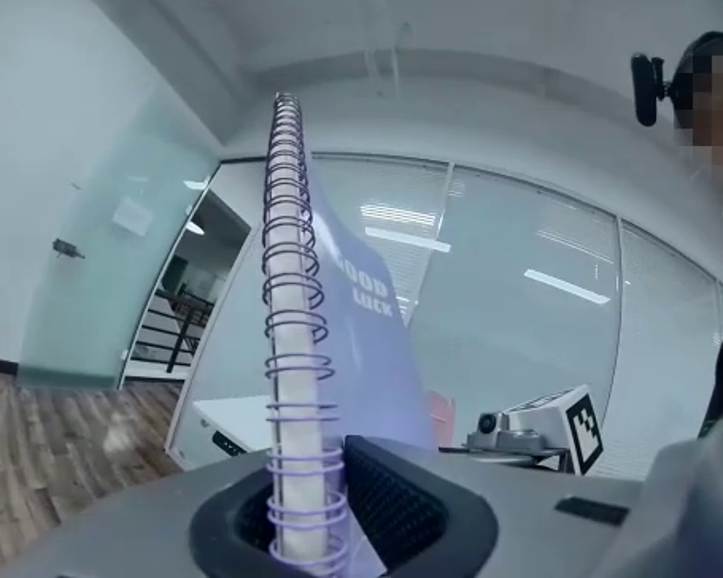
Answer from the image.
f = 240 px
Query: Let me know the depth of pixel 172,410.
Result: It's 5.0 feet away.
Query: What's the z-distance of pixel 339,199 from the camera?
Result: About 4.9 feet from the camera.
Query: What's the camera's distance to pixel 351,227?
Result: Approximately 4.6 feet.
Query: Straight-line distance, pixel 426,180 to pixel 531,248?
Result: 2.4 feet
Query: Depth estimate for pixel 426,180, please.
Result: 4.7 feet.
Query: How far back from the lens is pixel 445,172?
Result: It's 4.7 feet away.
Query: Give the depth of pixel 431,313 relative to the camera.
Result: Depth: 3.7 feet.
